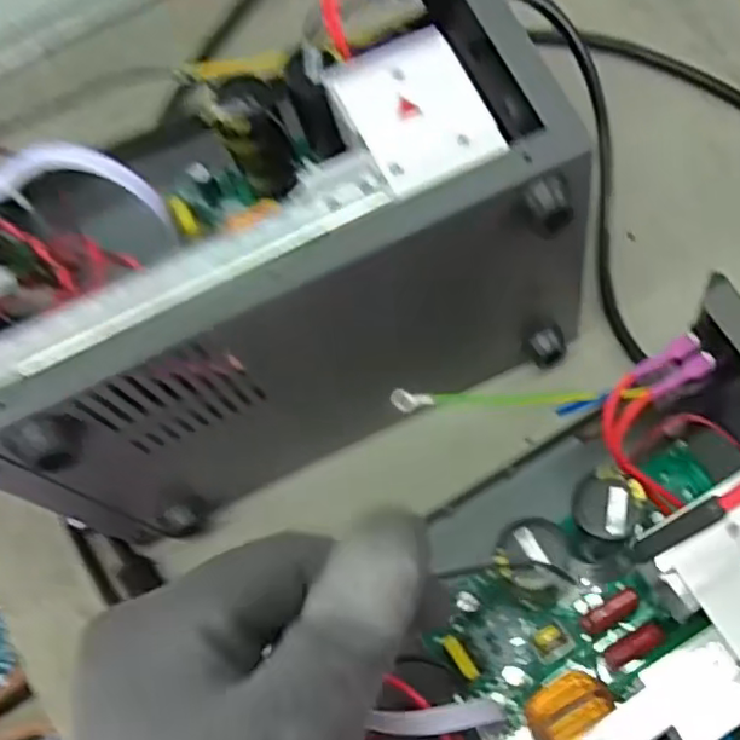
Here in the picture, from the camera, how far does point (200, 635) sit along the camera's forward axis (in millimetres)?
190

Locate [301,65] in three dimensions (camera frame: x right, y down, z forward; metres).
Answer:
(-0.022, -0.129, 0.407)

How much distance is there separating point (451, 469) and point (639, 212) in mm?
199

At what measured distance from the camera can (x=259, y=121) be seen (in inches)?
15.86

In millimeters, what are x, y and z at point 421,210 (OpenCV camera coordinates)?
(26, -61, 344)

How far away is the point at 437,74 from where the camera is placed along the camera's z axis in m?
0.37

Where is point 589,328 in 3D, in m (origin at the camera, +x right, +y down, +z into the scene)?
(0.133, -0.023, 0.460)

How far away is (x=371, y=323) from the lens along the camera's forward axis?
1.301 feet

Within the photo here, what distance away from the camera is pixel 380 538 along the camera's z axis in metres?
0.19

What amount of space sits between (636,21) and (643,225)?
155 mm

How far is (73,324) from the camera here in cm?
34.9

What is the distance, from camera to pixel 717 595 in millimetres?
243

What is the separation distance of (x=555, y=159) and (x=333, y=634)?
22.7 centimetres

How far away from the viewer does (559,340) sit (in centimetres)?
43.7

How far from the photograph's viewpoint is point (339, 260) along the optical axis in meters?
0.34
